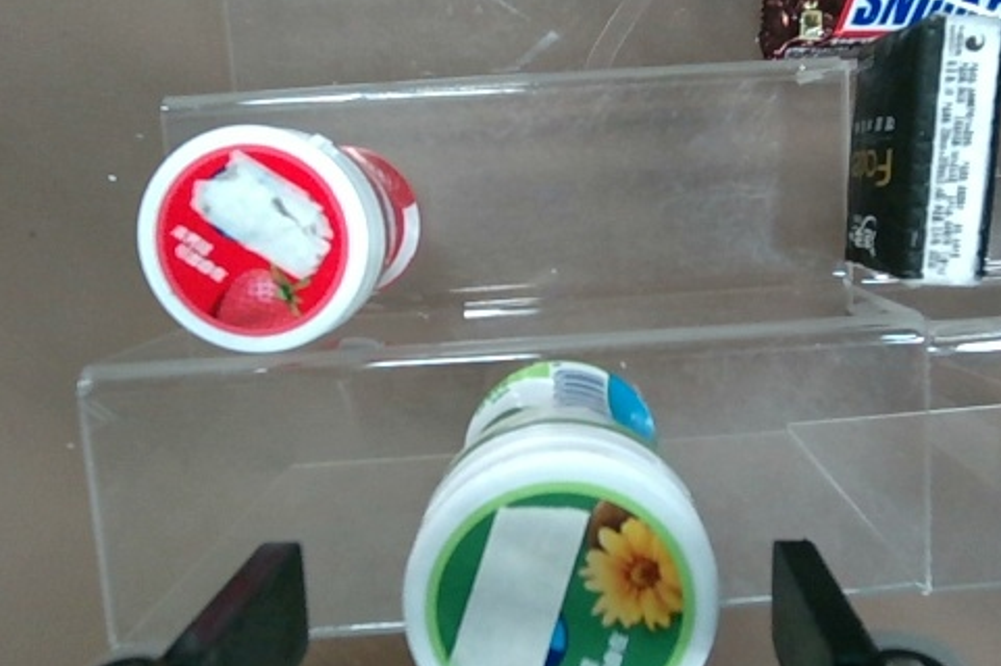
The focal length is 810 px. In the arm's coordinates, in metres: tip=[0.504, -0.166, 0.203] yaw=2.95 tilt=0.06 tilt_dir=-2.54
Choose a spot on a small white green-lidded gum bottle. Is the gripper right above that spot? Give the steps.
Small white green-lidded gum bottle: at (560, 606)
Going straight down, the gripper lands at: (542, 551)
Gap right in the image ≈ 0.003 m
Gap up in the image ≈ 0.000 m
Image right, in the arm's axes = (cos(yaw), sin(yaw)) = (cos(2.95), sin(2.95)) = (-0.982, 0.190)
Image up, in the arm's axes = (-sin(yaw), cos(yaw)) = (-0.190, -0.982)
Move = gap right × image right + gap up × image up = 0.003 × (-0.982, 0.190) + 0.000 × (-0.190, -0.982) = (-0.003, 0.001) m
Target = tip + move = (0.504, -0.166) + (-0.003, 0.001) = (0.501, -0.165) m
Length of the move = √((-0.003)² + 0.001²) = 0.003 m
Lined up (within 0.02 m)? 0.003 < 0.02, so yes
